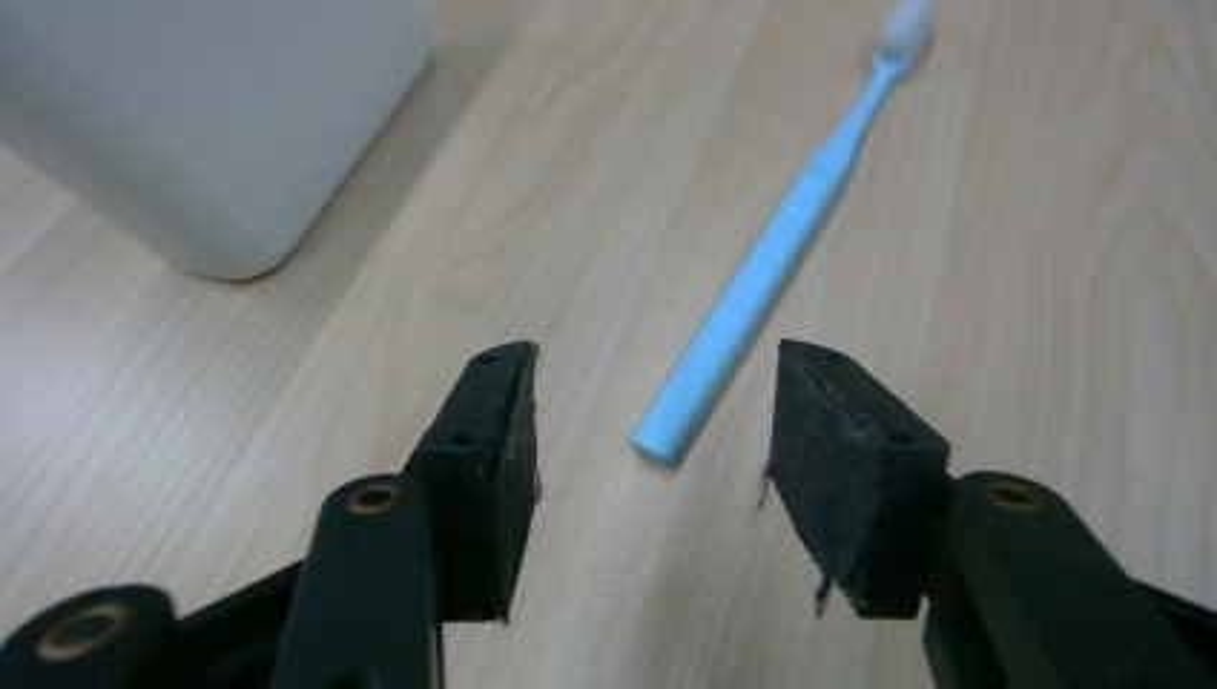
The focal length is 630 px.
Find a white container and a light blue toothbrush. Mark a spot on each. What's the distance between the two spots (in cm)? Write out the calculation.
White container: at (202, 122), depth ≈ 19.2 cm
Light blue toothbrush: at (776, 259), depth ≈ 18.1 cm
Gap across the image ≈ 18.0 cm
Depth gap = 19.2 - 18.1 = 1.1 cm
Straight-line distance = sqrt(gap across the image^2 + depth gap^2) = sqrt(18.0^2 + 1.1^2) = 18.0 cm
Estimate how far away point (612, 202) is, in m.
0.214
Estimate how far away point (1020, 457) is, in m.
0.142
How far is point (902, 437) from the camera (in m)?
0.072
